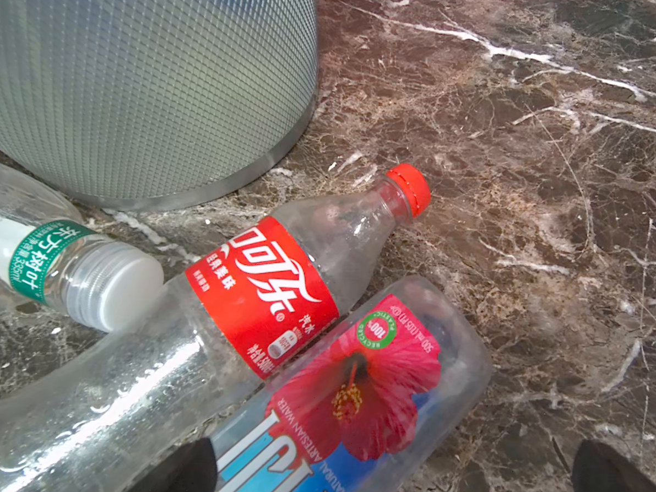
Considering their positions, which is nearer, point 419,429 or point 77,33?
point 419,429

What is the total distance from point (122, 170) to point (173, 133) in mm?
38

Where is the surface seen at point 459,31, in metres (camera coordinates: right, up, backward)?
(0.121, 0.183, -0.325)

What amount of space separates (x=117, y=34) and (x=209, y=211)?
108mm

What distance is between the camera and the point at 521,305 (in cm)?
21.3

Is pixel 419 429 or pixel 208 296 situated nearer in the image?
pixel 419 429

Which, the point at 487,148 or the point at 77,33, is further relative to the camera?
the point at 487,148

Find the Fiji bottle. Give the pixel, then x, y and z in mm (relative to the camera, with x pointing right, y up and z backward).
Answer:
[325, 454], at (0, -69, -132)

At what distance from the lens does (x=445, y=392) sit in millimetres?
140

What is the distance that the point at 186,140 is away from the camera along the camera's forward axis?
224 mm

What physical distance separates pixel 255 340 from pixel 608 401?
0.19 meters

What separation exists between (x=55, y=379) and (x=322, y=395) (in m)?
0.11

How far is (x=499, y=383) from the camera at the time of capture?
196mm

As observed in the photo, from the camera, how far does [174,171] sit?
23.7cm

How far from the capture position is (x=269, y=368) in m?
0.17

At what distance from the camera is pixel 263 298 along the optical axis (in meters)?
0.17

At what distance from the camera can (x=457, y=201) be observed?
0.816ft

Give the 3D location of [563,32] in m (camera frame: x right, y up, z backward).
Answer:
(0.221, 0.188, -0.318)

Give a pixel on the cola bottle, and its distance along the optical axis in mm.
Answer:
(268, 293), 167 mm
